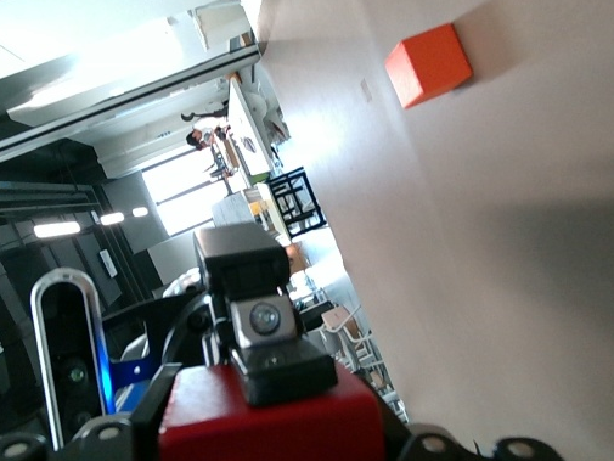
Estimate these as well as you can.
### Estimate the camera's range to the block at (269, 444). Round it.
0.11 m.

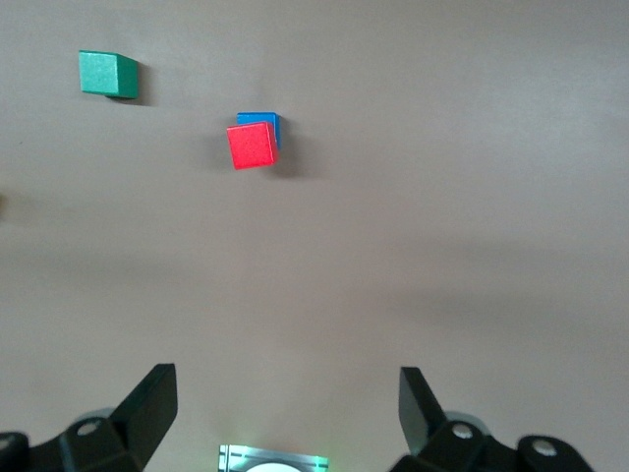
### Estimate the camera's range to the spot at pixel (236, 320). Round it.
0.61 m.

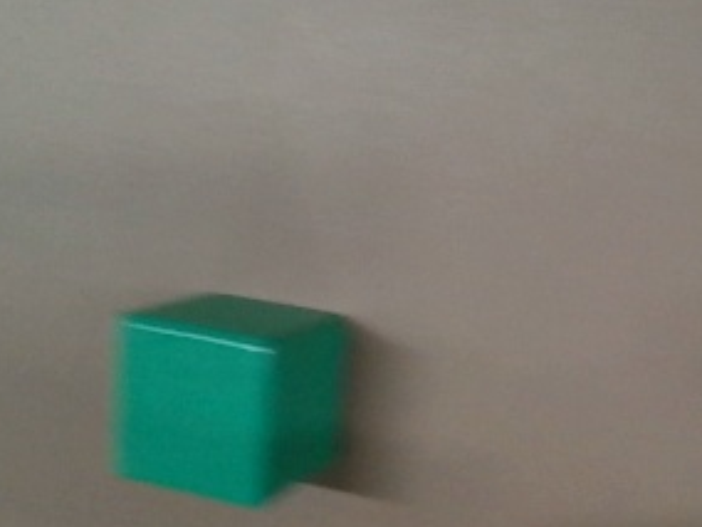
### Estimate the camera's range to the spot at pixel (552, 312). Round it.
0.28 m.

